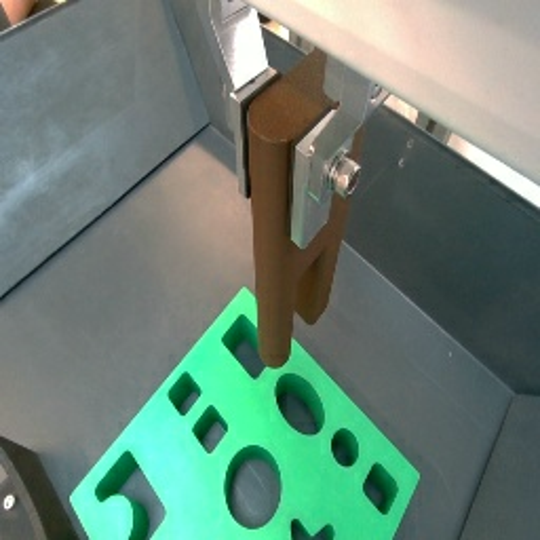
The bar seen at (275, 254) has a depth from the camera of 15 centimeters.
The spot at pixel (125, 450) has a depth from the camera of 31 centimeters.
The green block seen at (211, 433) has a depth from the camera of 36 centimeters.
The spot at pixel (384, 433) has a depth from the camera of 37 centimeters.
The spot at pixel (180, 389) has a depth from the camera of 36 centimeters.
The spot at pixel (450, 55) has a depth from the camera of 6 centimeters.
